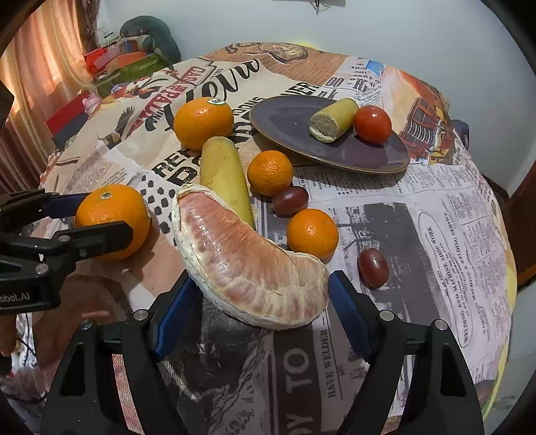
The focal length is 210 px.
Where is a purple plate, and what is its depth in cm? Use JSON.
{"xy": [292, 126], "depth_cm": 22.4}
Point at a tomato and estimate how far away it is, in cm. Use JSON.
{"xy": [373, 123], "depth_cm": 19.4}
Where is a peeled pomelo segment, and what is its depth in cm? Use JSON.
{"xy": [248, 268], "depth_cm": 9.3}
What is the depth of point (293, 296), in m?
0.10
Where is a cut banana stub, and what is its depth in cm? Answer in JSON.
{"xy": [335, 120], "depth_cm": 18.0}
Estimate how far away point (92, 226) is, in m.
0.09
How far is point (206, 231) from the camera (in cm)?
9.5
